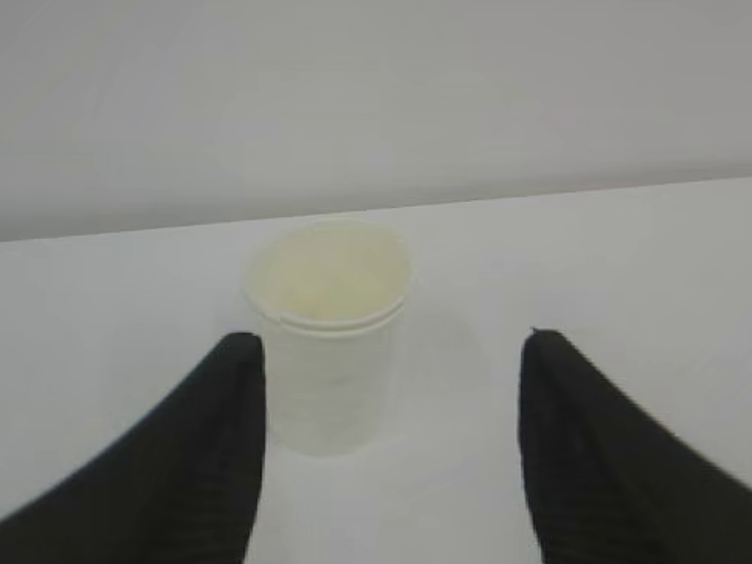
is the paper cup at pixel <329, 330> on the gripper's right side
no

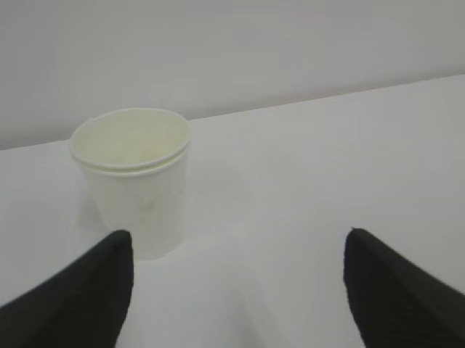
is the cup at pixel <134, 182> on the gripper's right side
no

